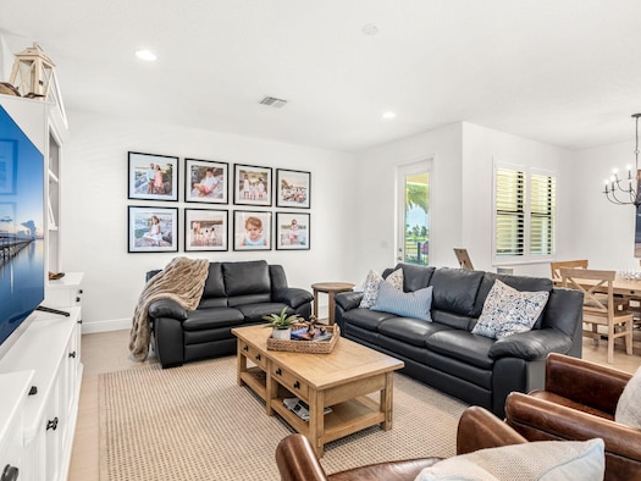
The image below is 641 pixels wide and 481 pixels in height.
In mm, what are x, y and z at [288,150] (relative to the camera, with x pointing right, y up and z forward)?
(-481, 1388, 5939)

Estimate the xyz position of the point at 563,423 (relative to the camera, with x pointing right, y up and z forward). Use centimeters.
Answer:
(93, -70, 144)

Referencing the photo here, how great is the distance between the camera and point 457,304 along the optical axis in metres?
3.44

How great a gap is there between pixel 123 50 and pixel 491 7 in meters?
2.62

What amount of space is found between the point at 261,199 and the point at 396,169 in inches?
81.2

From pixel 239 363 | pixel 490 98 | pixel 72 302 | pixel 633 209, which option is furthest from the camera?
pixel 633 209

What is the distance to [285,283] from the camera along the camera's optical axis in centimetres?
485

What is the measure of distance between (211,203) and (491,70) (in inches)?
148

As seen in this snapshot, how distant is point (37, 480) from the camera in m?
1.37

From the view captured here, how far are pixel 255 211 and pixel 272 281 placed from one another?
129 cm

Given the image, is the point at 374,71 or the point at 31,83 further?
the point at 374,71

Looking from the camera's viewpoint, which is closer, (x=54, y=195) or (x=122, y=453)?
(x=122, y=453)

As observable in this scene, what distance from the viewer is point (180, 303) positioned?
3837 millimetres

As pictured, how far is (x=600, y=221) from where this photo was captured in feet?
19.1

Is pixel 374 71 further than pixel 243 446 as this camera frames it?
Yes

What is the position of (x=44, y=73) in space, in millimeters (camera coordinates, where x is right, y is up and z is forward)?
(-1777, 1077, 2545)

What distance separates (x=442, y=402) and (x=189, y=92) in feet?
11.8

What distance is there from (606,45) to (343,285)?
3.44 meters

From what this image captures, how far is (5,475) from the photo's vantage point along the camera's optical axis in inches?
34.8

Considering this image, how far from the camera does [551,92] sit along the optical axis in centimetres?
365

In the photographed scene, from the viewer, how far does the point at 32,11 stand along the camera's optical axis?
2.48m

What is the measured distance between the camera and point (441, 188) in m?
4.95

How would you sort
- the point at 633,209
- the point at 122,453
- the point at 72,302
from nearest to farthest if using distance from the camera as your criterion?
the point at 122,453 → the point at 72,302 → the point at 633,209
